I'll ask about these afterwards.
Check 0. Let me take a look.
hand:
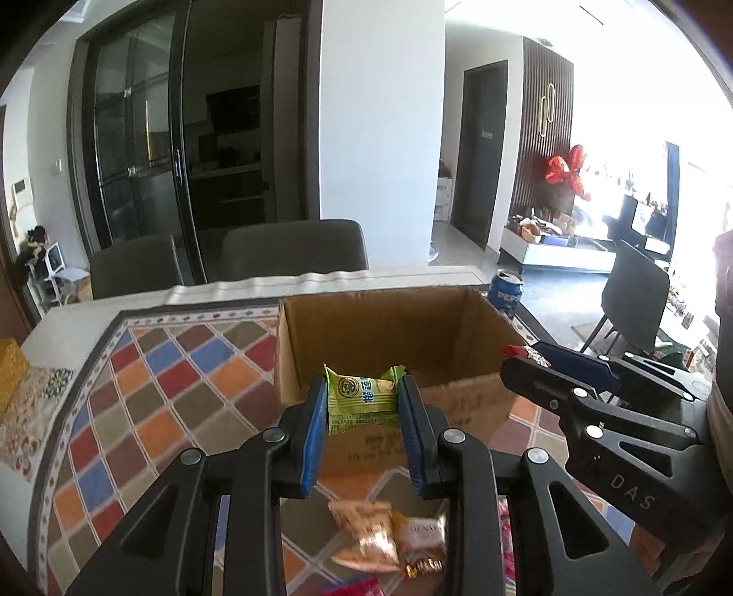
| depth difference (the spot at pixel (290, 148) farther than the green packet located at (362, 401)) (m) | 1.124 |
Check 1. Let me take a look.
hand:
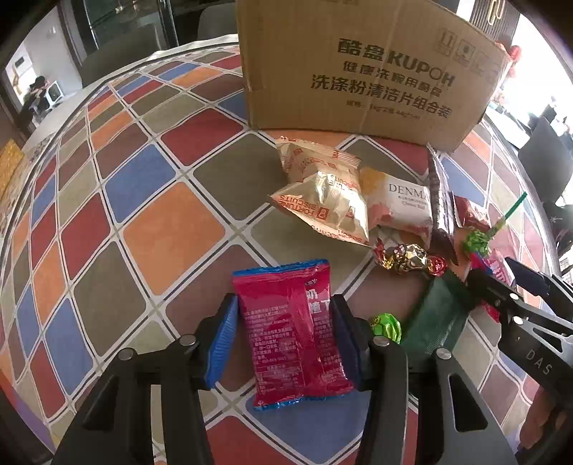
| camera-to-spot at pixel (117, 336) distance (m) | 0.111 |
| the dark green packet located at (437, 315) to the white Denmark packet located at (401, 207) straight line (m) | 0.073 |
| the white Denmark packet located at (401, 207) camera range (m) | 0.122 |
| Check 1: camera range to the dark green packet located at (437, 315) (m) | 0.109 |
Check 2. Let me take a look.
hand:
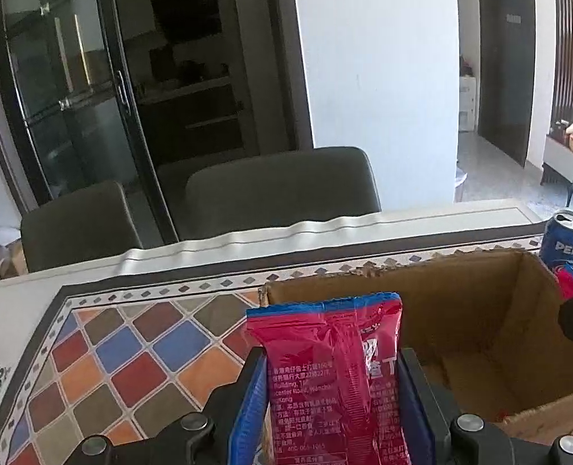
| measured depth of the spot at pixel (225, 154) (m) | 3.227 |
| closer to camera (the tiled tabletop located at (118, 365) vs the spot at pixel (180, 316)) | tiled tabletop located at (118, 365) |
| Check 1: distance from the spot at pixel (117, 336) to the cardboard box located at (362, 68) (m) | 0.258 |
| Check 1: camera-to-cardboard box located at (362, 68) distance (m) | 0.114 |
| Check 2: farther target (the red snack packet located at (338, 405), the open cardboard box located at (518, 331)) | open cardboard box |
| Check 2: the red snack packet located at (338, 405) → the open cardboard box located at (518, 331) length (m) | 0.271 |
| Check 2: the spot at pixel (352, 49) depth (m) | 1.126 |
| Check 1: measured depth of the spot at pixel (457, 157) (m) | 0.185 |
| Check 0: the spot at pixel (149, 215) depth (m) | 1.226 |
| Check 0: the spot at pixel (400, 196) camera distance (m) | 1.327 |
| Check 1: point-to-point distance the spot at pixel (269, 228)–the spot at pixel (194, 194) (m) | 0.066 |
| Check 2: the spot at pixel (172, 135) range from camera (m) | 3.213 |
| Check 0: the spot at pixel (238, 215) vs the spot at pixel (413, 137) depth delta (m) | 1.784 |
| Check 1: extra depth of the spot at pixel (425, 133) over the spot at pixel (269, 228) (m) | 0.022 |
